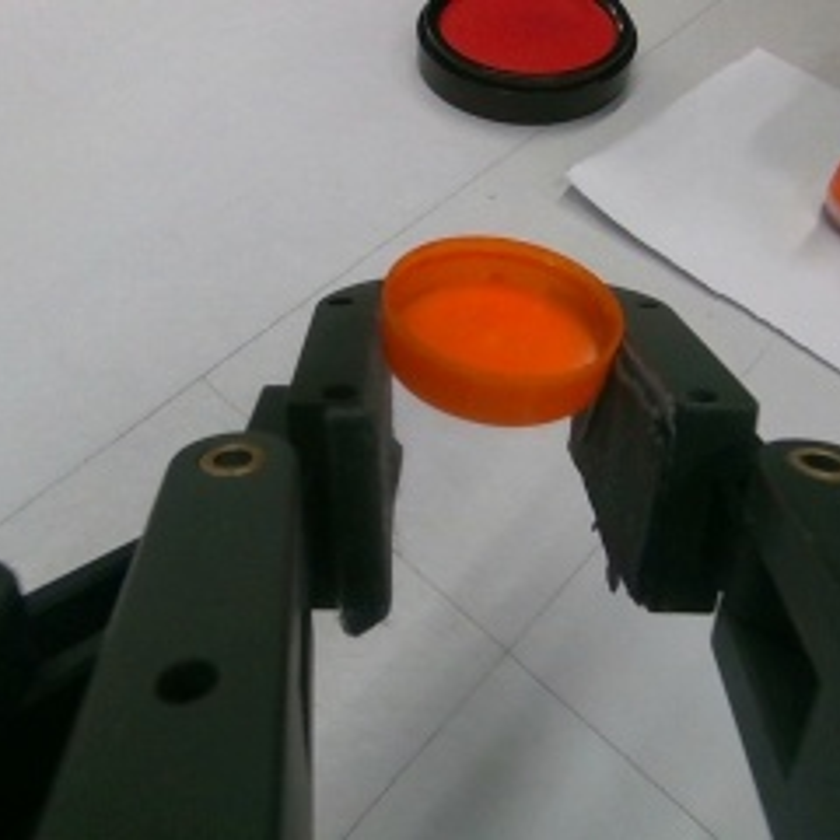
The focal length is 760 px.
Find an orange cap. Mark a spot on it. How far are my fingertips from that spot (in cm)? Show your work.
Where the fingertips would meet: pixel (467, 387), depth: about 10.8 cm
Orange cap: pixel (502, 323), depth: about 8.2 cm
Forward = object depth - fingertip depth = 8.2 - 10.8 = -2.6 cm
Right of the fingertips: about 0.3 cm
Down from the fingertips: about -0.6 cm
Straight-line distance = sqrt(forward^2 + right^2 + down^2) = sqrt((-2.6)^2 + 0.3^2 + (-0.6)^2) = 2.7 cm
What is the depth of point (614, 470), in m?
0.086
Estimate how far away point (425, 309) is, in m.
0.084
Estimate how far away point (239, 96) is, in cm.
23.6
